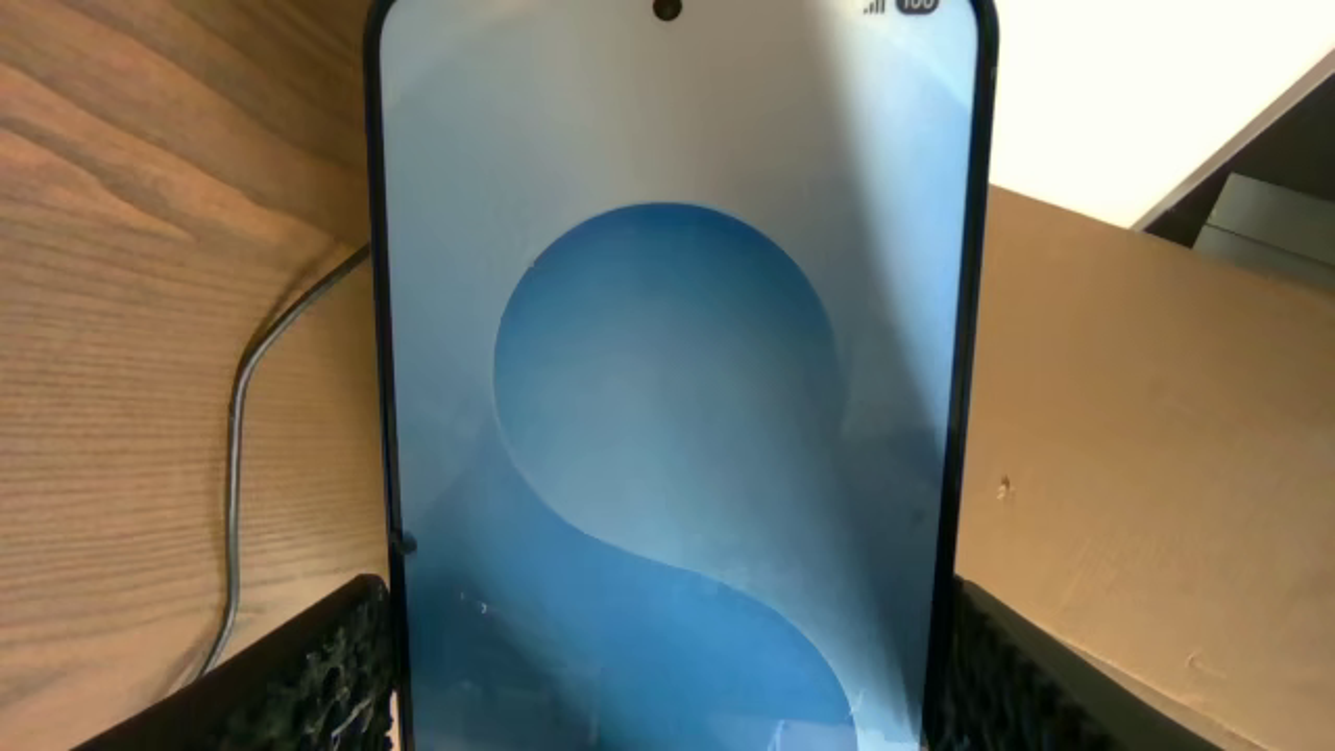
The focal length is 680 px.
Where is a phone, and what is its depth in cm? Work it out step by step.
Position in the image: (678, 174)
Opposite edges: (382, 375), (968, 375)
Span in pixels = 968 - 382 = 586 px
Actual span: about 7.6 cm
Distance from the camera = focal length * actual span / span in pixels = 680 * 7.6 / 586 = 8.8 cm
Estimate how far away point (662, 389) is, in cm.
8.8
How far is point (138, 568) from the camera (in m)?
0.276
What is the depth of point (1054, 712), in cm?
6.6
